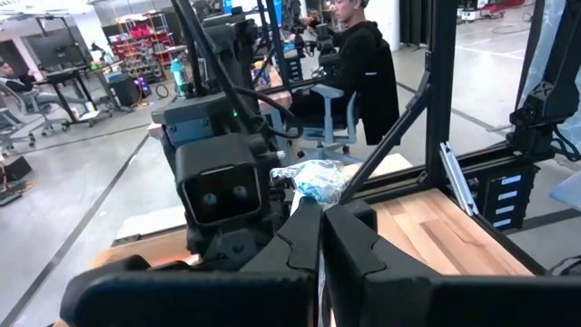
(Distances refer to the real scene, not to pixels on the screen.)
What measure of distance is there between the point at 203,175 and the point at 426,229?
51.0cm

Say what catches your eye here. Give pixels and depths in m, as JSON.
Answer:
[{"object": "person", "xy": [364, 63], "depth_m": 1.587}]

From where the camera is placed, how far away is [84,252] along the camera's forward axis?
217.1 cm

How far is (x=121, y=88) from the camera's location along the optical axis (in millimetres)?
5248

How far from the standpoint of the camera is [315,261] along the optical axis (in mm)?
65

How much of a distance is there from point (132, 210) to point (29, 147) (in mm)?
3584

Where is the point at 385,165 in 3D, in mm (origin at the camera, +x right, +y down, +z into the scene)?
(245, -1, 774)

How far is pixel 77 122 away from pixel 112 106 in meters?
0.63

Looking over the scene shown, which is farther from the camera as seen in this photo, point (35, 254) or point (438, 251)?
point (35, 254)

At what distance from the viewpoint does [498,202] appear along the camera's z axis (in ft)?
2.30

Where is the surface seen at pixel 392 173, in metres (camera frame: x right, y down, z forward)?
(0.245, 0.017, 0.717)

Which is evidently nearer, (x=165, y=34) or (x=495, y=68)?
(x=495, y=68)

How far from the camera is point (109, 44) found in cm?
482.1

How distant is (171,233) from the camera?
61.2 cm

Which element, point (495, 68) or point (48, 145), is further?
point (48, 145)

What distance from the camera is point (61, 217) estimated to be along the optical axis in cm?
267.7

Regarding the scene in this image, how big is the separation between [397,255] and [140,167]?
3.72 m

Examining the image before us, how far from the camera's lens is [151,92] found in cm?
559.8
